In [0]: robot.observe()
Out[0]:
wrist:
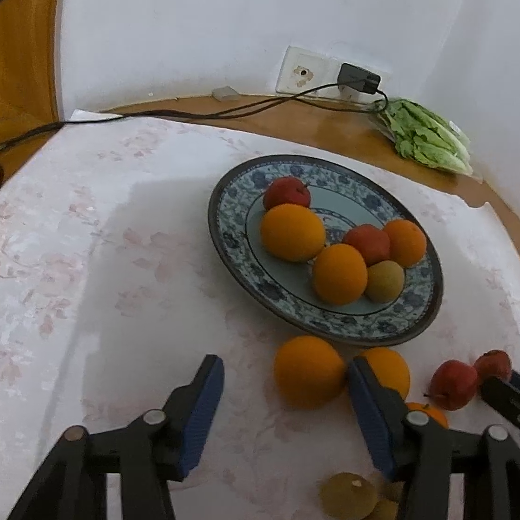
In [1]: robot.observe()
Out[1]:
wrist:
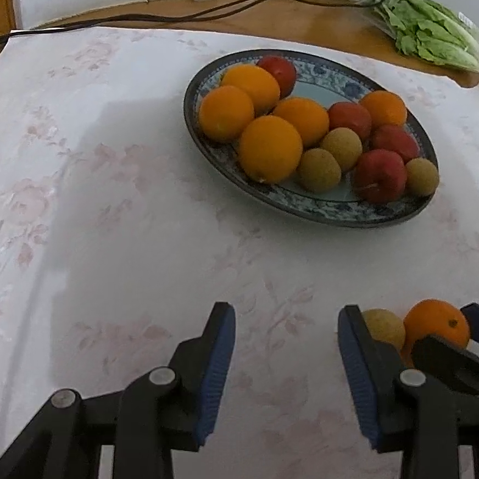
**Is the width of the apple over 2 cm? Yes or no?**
yes

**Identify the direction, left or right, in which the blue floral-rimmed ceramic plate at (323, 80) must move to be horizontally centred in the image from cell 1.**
left

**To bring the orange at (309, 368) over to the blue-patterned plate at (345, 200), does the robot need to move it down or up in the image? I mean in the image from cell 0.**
up

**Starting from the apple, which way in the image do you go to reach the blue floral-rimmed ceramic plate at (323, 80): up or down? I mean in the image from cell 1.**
up

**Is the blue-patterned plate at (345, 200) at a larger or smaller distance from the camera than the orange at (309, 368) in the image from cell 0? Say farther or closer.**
farther

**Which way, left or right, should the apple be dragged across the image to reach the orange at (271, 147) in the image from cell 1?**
left

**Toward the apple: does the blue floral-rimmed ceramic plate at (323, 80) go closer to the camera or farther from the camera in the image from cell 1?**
closer

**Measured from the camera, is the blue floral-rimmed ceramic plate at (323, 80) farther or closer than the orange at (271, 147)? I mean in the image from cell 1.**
farther

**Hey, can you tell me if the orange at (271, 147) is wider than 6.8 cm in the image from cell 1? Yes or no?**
no

